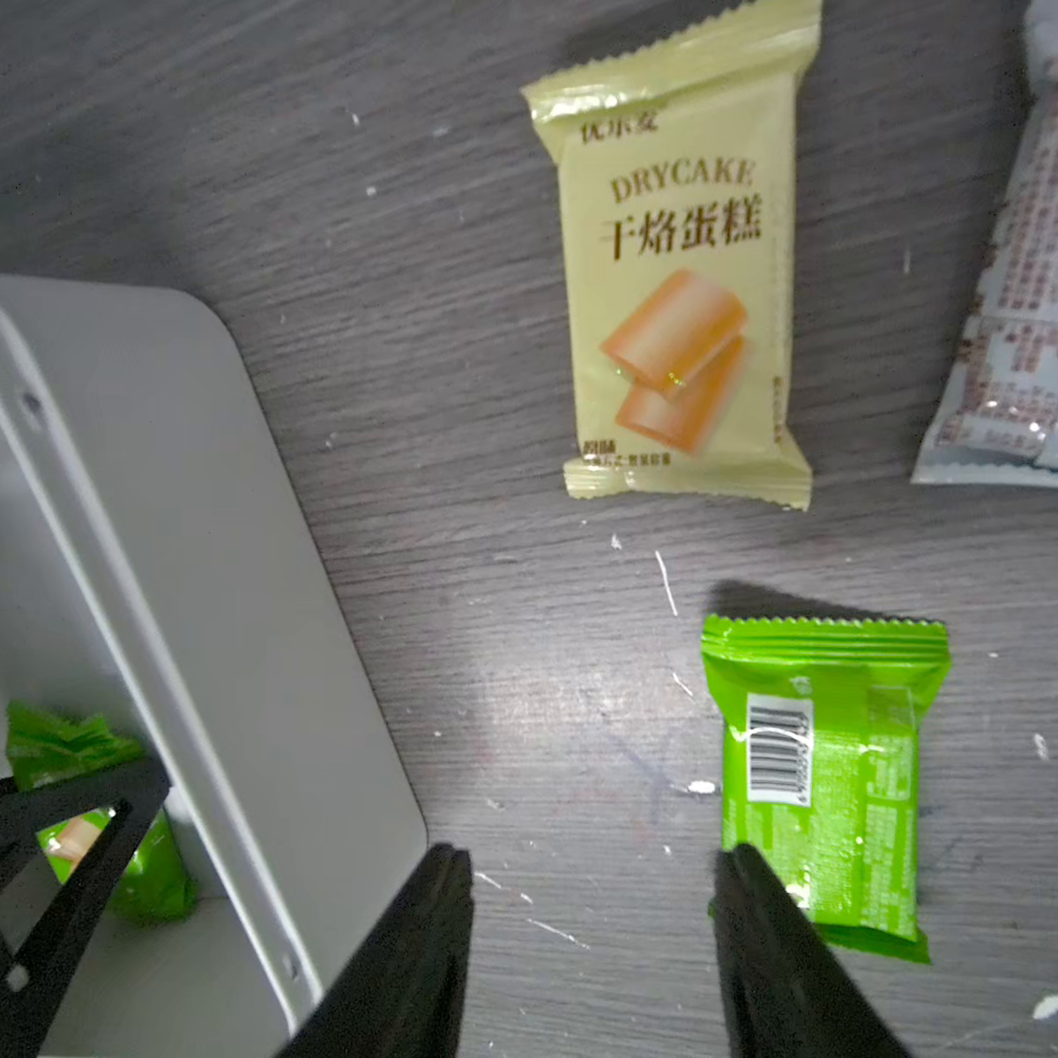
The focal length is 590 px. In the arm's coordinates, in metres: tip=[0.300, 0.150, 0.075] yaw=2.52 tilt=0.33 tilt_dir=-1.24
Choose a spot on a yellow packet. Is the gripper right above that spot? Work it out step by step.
Yellow packet: pixel (681, 267)
Going straight down, the gripper lands at: (682, 667)
Gap right in the image ≈ -0.001 m
Gap up in the image ≈ 0.089 m
Image right, in the arm's axes = (cos(yaw), sin(yaw)) = (cos(2.52), sin(2.52)) = (-0.813, 0.582)
Image up, in the arm's axes = (-sin(yaw), cos(yaw)) = (-0.582, -0.813)
Move = gap right × image right + gap up × image up = -0.001 × (-0.813, 0.582) + 0.089 × (-0.582, -0.813) = (-0.051, -0.073) m
Goal = tip + move = (0.300, 0.150) + (-0.051, -0.073) = (0.249, 0.077) m
Length of the move = √((-0.051)² + (-0.073)²) = 0.089 m
Lined up (within 0.02 m)? 0.089 ≥ 0.02, so no
